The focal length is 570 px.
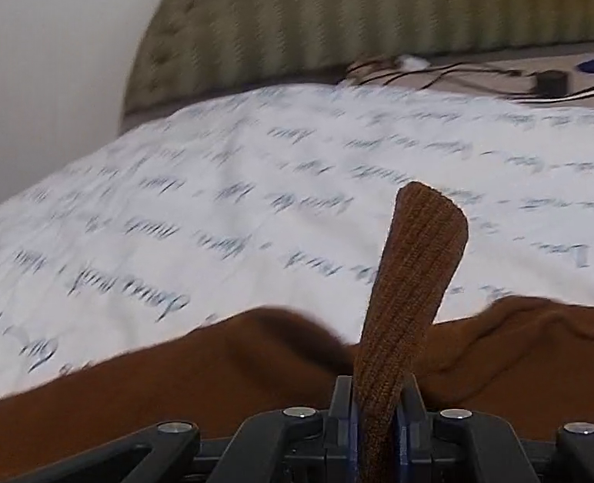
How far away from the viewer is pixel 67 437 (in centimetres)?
21.7

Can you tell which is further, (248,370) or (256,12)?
(256,12)

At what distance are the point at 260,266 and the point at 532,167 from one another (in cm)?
22.1

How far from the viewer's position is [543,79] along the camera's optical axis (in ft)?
2.674

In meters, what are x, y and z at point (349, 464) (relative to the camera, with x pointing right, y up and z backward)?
(0.008, -0.038, -0.092)

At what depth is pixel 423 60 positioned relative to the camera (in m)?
1.053

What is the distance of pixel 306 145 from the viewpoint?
470 mm

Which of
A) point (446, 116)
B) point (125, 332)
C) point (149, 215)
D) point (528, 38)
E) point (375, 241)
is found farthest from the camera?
point (528, 38)

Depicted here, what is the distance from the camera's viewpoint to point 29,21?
35.09 inches

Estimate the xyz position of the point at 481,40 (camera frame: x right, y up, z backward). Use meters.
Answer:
(0.372, 0.420, -1.094)

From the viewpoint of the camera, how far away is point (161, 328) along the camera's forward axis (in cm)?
28.4

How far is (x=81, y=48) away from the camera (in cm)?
93.9

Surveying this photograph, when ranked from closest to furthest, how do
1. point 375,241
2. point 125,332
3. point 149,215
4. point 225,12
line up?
point 125,332 → point 375,241 → point 149,215 → point 225,12

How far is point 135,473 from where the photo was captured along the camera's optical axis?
7.5 centimetres

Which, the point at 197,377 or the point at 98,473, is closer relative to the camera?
the point at 98,473

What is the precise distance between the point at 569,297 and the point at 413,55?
35.54 inches

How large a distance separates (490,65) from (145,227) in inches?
33.06

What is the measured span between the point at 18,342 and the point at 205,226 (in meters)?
0.140

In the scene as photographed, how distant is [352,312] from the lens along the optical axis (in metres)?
0.279

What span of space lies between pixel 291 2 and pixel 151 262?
775 millimetres

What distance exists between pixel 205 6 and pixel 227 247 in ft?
2.401

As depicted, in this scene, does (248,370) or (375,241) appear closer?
(248,370)

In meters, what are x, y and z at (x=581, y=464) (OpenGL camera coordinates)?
(0.041, -0.033, -0.072)
